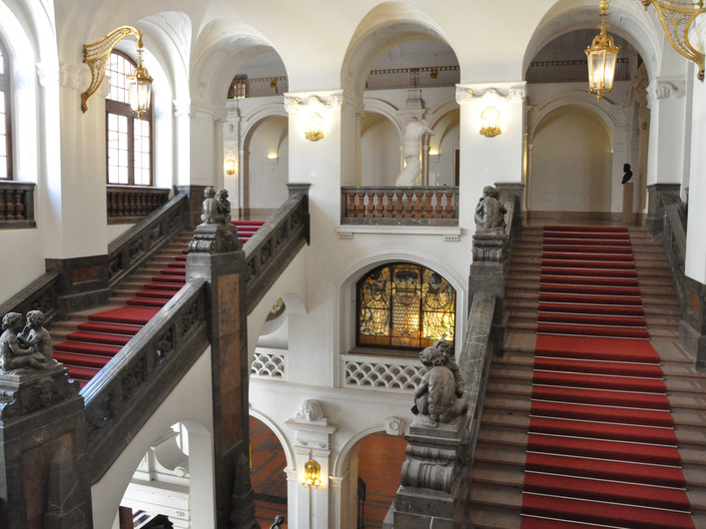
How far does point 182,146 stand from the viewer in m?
13.2

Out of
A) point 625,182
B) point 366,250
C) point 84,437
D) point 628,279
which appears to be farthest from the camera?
point 625,182

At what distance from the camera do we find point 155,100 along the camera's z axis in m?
13.1

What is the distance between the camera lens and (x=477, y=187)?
11578 mm

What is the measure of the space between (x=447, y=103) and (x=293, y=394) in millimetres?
10853

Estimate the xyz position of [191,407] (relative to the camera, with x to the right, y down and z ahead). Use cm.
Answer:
(-211, 186, 809)

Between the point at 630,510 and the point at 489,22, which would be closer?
the point at 630,510

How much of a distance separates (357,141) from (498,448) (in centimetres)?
787

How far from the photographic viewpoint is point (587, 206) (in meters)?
19.9

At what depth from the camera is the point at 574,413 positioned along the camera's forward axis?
7312mm

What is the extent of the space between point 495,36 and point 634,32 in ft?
9.51

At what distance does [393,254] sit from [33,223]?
6.23 m

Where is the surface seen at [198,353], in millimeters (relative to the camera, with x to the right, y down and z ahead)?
(-2050, 1183, 8234)

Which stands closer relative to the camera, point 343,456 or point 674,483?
point 674,483

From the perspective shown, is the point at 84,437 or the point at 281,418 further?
the point at 281,418

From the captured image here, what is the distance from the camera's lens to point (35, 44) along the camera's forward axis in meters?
9.42

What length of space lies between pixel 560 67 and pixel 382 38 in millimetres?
7374

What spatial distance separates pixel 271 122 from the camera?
22.6 m

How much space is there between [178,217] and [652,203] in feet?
30.6

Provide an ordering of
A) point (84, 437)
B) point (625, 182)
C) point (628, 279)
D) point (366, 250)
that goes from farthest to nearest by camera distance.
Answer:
1. point (625, 182)
2. point (366, 250)
3. point (628, 279)
4. point (84, 437)

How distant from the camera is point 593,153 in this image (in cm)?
1980

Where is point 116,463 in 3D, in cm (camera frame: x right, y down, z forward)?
(-252, 212, 660)

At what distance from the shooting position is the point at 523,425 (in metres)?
7.23
